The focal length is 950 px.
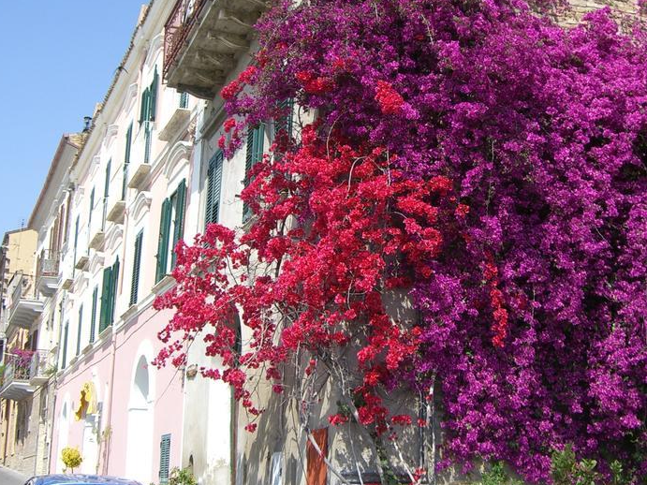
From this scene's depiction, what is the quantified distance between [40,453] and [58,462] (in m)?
5.71

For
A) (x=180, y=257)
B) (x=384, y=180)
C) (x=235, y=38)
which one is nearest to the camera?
(x=384, y=180)

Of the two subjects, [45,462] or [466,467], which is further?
[45,462]

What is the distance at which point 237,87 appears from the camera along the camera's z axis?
12110 millimetres

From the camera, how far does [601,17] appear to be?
490 inches

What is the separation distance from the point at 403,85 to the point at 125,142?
15.6m

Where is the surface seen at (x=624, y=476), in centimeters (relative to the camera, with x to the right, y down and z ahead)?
(339, 263, 1072)

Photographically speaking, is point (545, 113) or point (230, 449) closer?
point (545, 113)

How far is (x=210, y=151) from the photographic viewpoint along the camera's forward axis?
17129mm

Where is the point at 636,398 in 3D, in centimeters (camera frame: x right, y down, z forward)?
(338, 168, 1026)

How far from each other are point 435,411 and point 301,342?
1704mm

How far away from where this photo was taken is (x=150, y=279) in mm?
19784

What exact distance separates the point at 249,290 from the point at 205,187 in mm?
6448

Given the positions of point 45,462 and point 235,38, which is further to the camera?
point 45,462

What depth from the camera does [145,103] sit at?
2300 cm

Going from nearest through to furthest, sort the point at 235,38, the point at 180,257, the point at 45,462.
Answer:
the point at 180,257 < the point at 235,38 < the point at 45,462

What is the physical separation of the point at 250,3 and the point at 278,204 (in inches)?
156

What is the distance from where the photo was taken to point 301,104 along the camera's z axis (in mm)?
11436

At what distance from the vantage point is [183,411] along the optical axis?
671 inches

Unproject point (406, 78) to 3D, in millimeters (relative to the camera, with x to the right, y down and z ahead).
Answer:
(966, -1906, 10934)

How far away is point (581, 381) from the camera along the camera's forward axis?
10.7 metres

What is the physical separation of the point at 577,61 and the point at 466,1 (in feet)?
6.25

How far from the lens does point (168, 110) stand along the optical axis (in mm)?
21007
